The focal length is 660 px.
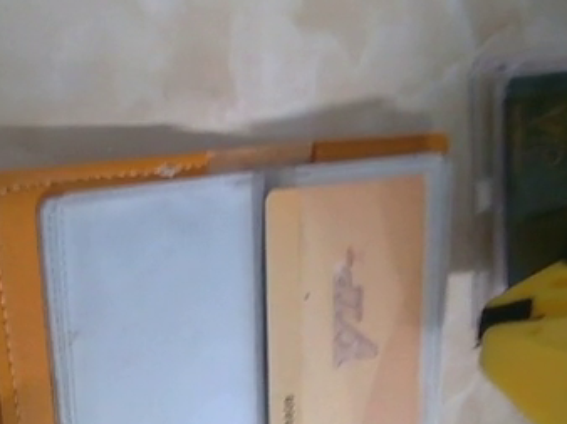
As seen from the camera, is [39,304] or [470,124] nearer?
[39,304]

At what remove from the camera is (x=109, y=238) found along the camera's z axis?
0.445ft

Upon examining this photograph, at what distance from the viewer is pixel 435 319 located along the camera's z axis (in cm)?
20.6

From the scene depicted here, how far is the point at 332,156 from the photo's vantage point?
0.193m

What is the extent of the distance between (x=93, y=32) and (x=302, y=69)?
6.6 centimetres

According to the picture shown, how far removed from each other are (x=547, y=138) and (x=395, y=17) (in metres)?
0.074

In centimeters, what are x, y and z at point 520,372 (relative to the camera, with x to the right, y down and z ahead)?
(6.6, 4.5, 19.2)

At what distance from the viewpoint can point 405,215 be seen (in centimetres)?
19.2

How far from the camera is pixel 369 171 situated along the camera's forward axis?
184 mm

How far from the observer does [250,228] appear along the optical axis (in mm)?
162

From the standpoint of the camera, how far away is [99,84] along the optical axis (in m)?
0.145

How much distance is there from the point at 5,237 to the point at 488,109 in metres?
0.188

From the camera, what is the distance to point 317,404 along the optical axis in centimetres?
18.1

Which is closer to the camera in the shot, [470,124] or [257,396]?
[257,396]

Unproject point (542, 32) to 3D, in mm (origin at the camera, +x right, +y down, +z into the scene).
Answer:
(101, -70, 281)

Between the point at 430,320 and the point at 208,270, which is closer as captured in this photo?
the point at 208,270

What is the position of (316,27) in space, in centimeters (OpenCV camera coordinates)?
(0.9, -5.1, 19.1)

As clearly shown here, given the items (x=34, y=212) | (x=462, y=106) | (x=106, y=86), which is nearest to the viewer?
(x=34, y=212)

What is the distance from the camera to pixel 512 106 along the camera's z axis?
0.816ft

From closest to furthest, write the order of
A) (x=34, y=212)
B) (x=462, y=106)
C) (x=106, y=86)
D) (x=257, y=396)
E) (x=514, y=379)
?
(x=34, y=212) < (x=106, y=86) < (x=257, y=396) < (x=514, y=379) < (x=462, y=106)

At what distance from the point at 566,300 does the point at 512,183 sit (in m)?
0.058

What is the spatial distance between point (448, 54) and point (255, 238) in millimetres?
114

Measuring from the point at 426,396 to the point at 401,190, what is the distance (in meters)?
0.067
